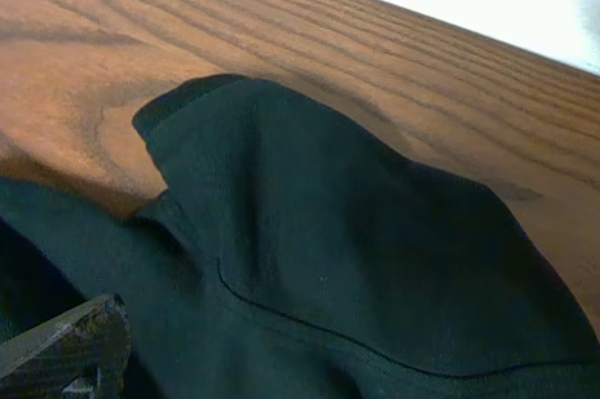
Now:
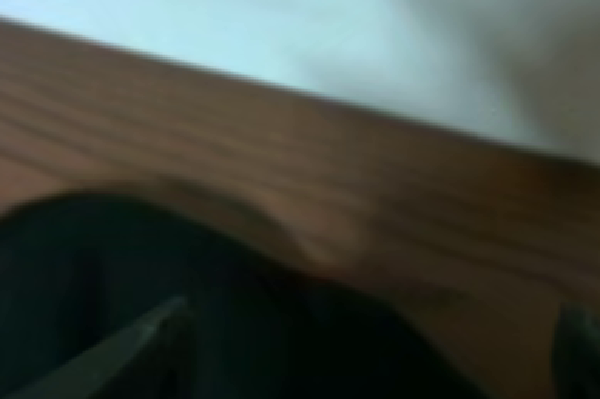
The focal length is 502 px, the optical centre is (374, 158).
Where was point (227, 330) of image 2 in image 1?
[346, 195]
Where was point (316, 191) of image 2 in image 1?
[423, 97]
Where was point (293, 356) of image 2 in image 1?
[396, 222]
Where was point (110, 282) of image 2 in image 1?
[258, 146]
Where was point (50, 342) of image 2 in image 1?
[212, 185]
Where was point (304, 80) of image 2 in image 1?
[422, 0]
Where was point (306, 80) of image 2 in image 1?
[423, 0]
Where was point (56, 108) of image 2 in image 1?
[211, 6]
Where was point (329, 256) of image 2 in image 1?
[429, 150]
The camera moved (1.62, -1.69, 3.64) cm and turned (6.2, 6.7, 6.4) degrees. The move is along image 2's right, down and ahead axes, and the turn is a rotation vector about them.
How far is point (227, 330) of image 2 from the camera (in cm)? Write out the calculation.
Match in image 1: (346, 195)
Lens distortion: small
With the camera's turn undone = (346, 195) rotated by (-6.2, -6.7, -6.4) degrees = (293, 257)
Shift in y = 257 - 330 = -73 px
Pixels from centre = 257 - 158 = 99 px
Depth = (focal length * move down - pixels from centre * move ahead) / shift = (502 * (-1.69) - 99 * 3.64) / (-73) = (-848.38 - 360.36) / (-73) = -1208.74 / (-73) = 16.6 cm
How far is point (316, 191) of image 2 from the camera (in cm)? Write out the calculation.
Match in image 1: (423, 97)
Lens distortion: small
With the camera's turn undone = (423, 97) rotated by (-6.2, -6.7, -6.4) degrees = (360, 150)
Shift in x = 360 - 316 = 44 px
Pixels from centre = 360 - 374 = -14 px
Depth = (focal length * move right - pixels from centre * move ahead) / shift = (502 * 1.62 - (-14) * 3.64) / 44 = (813.24 - (-50.96)) / 44 = 864.2 / 44 = 19.6 cm
